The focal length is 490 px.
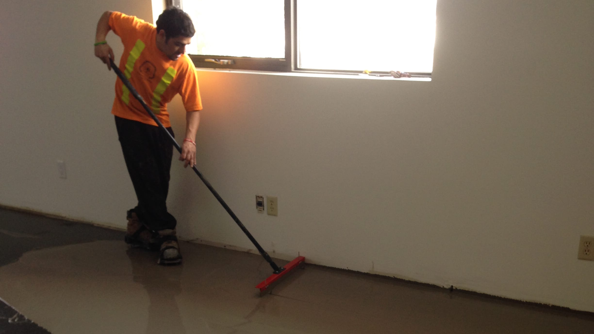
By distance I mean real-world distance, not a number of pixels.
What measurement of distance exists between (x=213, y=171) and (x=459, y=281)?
1360mm

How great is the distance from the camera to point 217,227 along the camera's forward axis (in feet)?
8.91

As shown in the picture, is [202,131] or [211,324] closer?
[211,324]

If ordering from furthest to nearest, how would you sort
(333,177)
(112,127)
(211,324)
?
(112,127), (333,177), (211,324)

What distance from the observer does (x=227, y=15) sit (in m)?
2.55

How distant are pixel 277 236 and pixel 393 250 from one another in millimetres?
624

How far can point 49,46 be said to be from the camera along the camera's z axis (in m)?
2.93

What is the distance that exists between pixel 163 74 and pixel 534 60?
5.31ft

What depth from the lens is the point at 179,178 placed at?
2762mm

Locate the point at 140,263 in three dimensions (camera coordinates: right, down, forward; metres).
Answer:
(-0.82, 0.51, 2.54)

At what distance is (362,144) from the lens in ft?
7.31

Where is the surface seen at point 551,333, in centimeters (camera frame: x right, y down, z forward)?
(97, 63, 185)

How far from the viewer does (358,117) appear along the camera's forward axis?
86.7 inches

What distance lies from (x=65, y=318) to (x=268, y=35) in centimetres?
160

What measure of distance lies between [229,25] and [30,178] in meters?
1.81

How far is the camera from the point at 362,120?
2199 millimetres

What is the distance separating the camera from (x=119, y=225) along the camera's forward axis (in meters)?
3.03

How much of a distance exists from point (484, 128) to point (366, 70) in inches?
23.4

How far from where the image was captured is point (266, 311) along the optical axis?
205 cm

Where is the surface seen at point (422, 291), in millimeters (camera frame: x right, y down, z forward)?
(568, 563, 2195)

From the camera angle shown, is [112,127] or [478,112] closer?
[478,112]

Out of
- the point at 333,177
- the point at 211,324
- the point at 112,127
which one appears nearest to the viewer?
the point at 211,324

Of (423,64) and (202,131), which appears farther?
(202,131)
